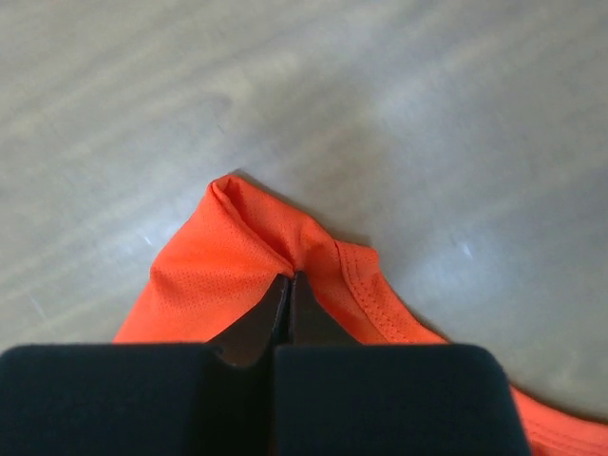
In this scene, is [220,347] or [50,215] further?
[50,215]

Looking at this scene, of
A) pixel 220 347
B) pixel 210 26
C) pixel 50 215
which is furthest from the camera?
pixel 50 215

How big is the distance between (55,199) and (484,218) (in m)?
0.175

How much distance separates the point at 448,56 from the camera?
0.423 ft

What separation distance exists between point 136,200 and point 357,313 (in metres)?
0.102

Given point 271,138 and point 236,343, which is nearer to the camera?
point 236,343

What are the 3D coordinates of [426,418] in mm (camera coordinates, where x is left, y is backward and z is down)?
(-10, -30, 15)

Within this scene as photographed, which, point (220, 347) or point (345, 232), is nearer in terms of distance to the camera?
point (220, 347)

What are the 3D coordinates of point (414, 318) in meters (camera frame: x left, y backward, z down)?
(-0.044, -0.152, 0.036)

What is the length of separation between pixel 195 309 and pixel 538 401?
15.0 cm

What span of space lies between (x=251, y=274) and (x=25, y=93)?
115mm

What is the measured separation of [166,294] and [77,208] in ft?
0.175

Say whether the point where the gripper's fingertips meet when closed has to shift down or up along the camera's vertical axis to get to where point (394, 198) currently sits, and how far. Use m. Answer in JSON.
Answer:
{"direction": "up", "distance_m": 0.032}

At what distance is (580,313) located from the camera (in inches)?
5.77

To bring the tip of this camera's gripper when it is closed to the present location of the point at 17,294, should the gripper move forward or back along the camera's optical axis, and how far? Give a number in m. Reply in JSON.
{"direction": "forward", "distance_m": 0.020}

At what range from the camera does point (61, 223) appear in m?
0.158

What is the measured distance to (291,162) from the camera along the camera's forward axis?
14.3 cm

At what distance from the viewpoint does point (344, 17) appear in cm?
12.9

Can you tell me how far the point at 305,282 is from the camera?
0.130 meters

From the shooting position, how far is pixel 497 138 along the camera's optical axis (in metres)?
0.134

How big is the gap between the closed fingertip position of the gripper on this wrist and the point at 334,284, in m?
0.018

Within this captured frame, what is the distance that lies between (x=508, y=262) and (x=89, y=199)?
0.562 feet

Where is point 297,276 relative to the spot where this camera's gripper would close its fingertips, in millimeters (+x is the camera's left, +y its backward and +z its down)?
(-3, 13, -3)

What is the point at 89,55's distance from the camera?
0.140 metres

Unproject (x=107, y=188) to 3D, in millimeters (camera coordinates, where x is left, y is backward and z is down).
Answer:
(82, -152, -17)

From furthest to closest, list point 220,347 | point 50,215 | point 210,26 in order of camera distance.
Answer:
1. point 50,215
2. point 210,26
3. point 220,347

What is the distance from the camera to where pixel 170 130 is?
0.473 ft
